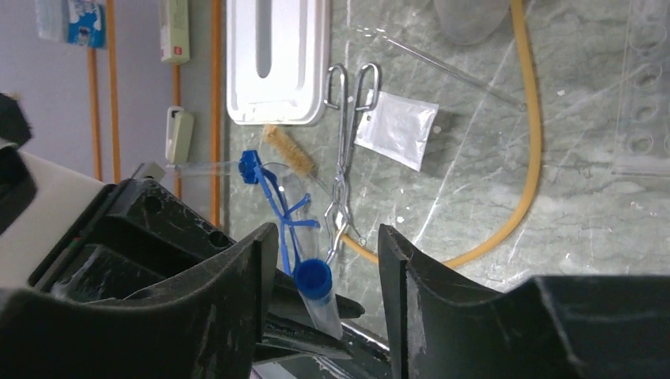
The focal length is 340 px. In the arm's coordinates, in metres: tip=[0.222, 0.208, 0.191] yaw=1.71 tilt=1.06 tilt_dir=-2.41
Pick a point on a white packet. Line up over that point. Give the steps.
White packet: at (394, 126)
Where the gripper would land: (493, 201)
Offset right in the image ≈ -0.090 m
Offset up in the image ≈ 0.066 m
Image right, in the arm's axes = (cos(yaw), sin(yaw)) = (cos(1.71), sin(1.71)) = (-0.139, 0.990)
Image up, in the arm's axes = (-sin(yaw), cos(yaw)) = (-0.990, -0.139)
Move = offset right · image right + offset up · image up = -0.090 · (-0.139, 0.990) + 0.066 · (-0.990, -0.139) = (-0.053, -0.098) m
Goal = tip + move = (0.222, 0.208) + (-0.053, -0.098) = (0.169, 0.110) m
Length of the move = √((-0.053)² + (-0.098)²) = 0.111 m
Lined up before moving (within 0.02 m)? 0.111 ≥ 0.02, so no
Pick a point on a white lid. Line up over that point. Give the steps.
White lid: at (280, 98)
Where the gripper would land: (493, 201)
Offset right in the image ≈ -0.265 m
Offset up in the image ≈ 0.117 m
Image right, in the arm's axes = (cos(yaw), sin(yaw)) = (cos(1.71), sin(1.71)) = (-0.139, 0.990)
Image up, in the arm's axes = (-sin(yaw), cos(yaw)) = (-0.990, -0.139)
Move = offset right · image right + offset up · image up = -0.265 · (-0.139, 0.990) + 0.117 · (-0.990, -0.139) = (-0.079, -0.279) m
Goal = tip + move = (0.222, 0.208) + (-0.079, -0.279) = (0.143, -0.071) m
Length of the move = √((-0.079)² + (-0.279)²) = 0.290 m
Lined up before moving (within 0.02 m)? 0.290 ≥ 0.02, so no
